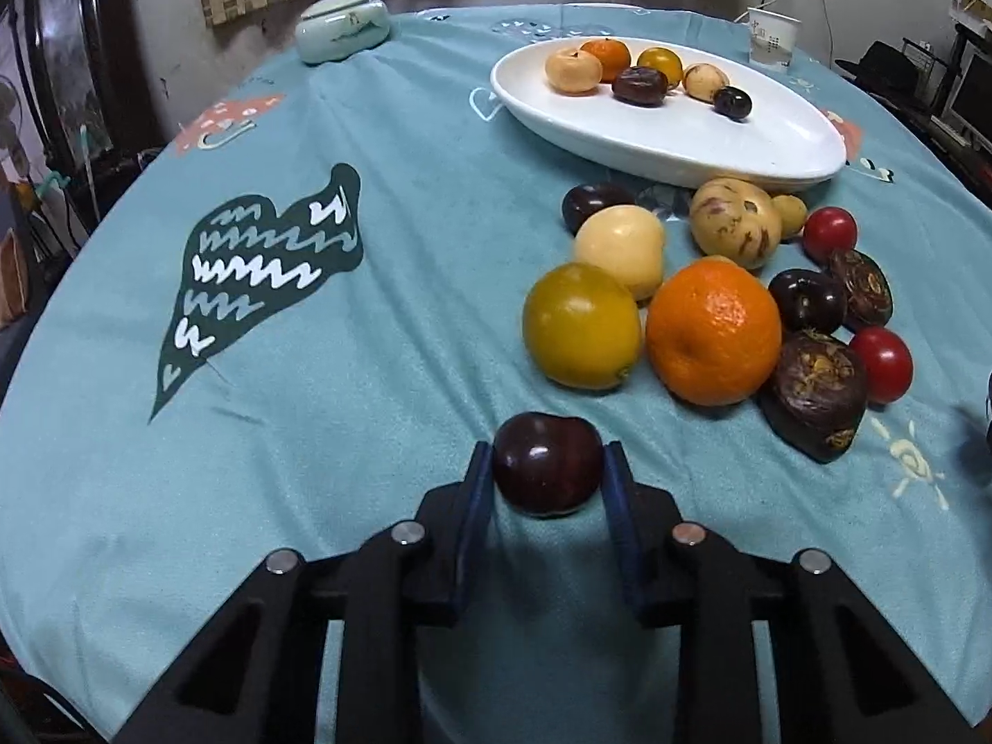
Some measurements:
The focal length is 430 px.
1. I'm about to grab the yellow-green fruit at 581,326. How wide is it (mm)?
36mm.
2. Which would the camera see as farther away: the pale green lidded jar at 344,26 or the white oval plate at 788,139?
The pale green lidded jar.
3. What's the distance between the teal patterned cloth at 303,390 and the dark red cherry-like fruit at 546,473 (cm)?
9.6cm.
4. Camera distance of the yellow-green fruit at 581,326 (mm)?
124mm.
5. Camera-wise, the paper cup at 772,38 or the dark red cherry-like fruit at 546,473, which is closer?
The dark red cherry-like fruit.
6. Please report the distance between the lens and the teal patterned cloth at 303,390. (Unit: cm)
13.9cm.
